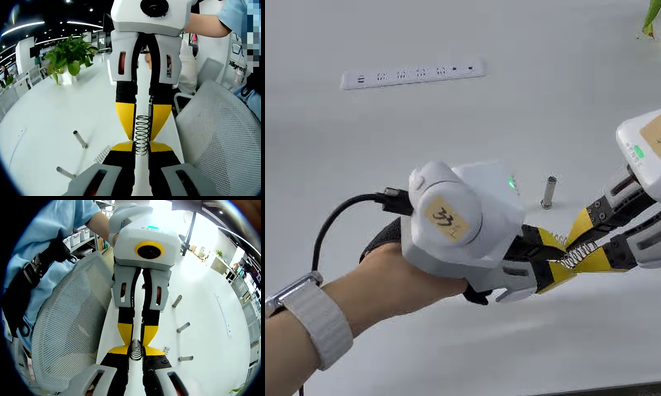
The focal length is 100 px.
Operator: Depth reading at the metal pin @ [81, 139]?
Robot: Approximately 18.7 cm.
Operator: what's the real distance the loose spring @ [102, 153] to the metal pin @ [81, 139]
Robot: Approximately 5.8 cm.
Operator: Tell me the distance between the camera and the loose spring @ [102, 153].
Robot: Approximately 19.2 cm.
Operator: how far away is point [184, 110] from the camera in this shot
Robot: Approximately 25.2 cm.
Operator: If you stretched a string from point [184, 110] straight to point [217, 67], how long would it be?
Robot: Approximately 79.6 cm.
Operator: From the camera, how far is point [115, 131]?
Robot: Approximately 25.1 cm.
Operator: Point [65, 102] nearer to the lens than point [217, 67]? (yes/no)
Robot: Yes.
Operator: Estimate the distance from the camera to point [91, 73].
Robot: Approximately 69.7 cm.
